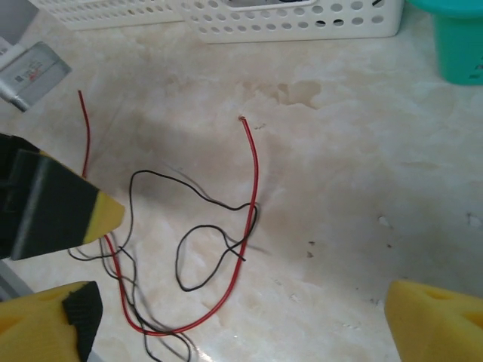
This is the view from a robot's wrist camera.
- left-right and up-down from the gripper axis to the teal basket at 465,43: Right: 12.0 cm and up: 7.2 cm.
- left-right and up-down from the gripper axis to the white basket at 274,20: Right: 2.8 cm and up: 8.9 cm.
- fingertip approach offset of the white basket at 274,20: 22.0 cm.
